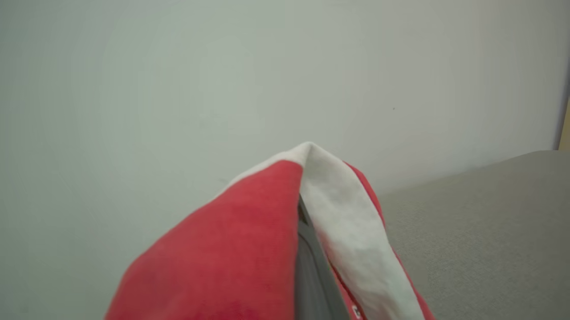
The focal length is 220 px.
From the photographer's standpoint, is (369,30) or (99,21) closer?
(99,21)

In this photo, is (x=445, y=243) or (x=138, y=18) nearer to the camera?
(x=445, y=243)

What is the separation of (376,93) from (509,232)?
17.68 inches

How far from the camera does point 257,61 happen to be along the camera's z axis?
531mm

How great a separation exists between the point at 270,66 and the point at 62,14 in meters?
0.455

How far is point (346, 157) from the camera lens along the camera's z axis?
65.2 cm

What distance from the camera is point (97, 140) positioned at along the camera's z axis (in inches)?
19.91

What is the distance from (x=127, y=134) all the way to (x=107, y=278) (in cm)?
42.1

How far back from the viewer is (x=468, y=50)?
0.629m

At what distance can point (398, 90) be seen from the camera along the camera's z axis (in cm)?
62.5

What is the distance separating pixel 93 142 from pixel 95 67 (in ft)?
0.557

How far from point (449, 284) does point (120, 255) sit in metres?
0.747

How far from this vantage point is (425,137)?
68.7 centimetres

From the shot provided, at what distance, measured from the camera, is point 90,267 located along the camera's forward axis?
0.582 meters

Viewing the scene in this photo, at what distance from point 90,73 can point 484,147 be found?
120.2 cm

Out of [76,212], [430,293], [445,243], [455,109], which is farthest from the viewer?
[455,109]

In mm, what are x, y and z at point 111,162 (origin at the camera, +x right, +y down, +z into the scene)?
(-424, -38, 525)

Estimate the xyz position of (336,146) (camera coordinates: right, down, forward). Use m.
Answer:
(0.158, -0.094, 0.636)

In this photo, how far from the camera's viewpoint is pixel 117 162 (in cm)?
52.8

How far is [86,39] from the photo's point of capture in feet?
1.463

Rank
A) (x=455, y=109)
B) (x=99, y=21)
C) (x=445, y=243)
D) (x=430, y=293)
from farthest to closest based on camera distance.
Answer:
(x=455, y=109)
(x=99, y=21)
(x=445, y=243)
(x=430, y=293)

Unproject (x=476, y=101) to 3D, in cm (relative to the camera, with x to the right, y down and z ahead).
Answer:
(64.1, -25.5, 68.6)

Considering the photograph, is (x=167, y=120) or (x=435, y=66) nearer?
(x=167, y=120)
